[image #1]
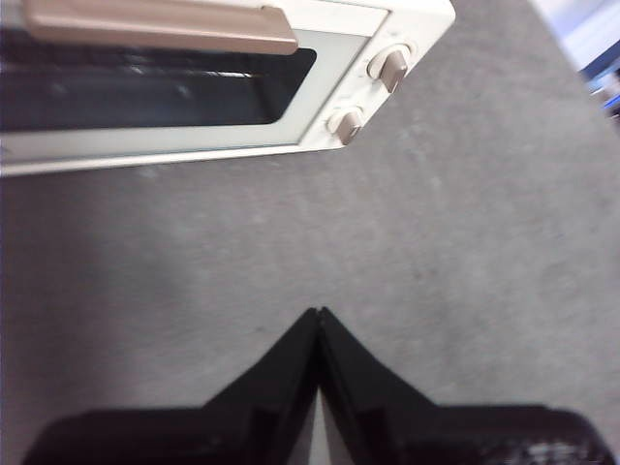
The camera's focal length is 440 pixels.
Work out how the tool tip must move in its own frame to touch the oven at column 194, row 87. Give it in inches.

3.5 left / 2.3 up / 8.9 forward

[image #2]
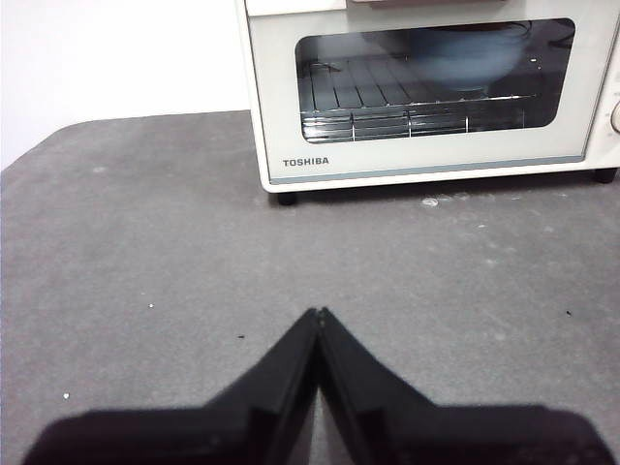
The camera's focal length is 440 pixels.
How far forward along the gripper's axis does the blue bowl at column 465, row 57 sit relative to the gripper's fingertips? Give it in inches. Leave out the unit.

11.1

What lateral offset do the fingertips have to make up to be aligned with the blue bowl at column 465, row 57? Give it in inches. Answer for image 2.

4.7 right

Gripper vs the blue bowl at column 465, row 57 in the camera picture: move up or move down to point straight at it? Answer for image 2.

up

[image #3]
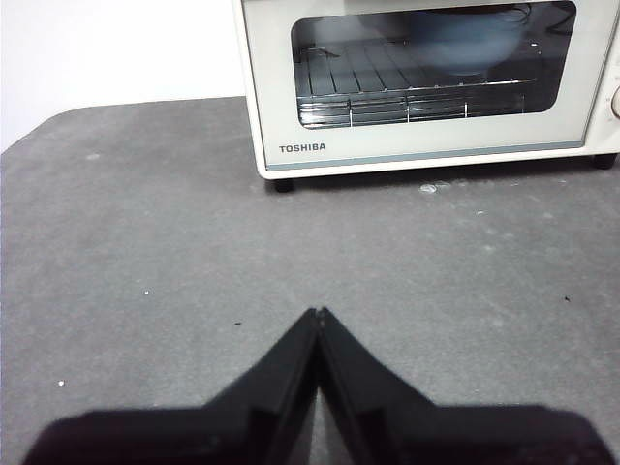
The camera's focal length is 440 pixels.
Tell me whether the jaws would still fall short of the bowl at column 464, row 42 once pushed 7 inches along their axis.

yes

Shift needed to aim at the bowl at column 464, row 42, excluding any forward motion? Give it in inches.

4.6 right / 3.6 up

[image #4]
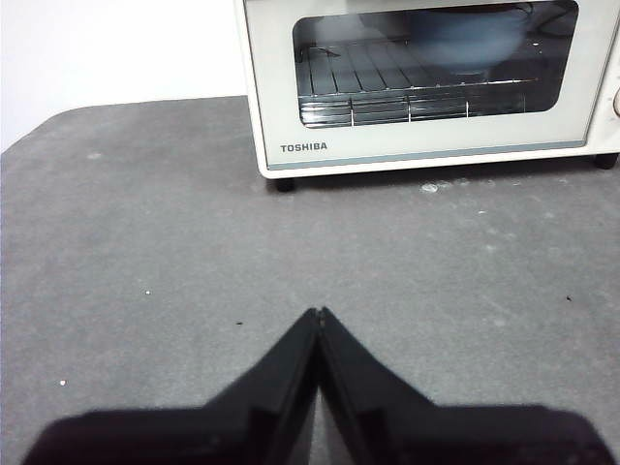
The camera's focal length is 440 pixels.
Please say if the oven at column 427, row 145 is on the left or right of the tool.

right

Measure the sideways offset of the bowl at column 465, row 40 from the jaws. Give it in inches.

4.6 right

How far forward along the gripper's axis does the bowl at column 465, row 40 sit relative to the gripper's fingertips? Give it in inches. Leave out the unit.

11.0

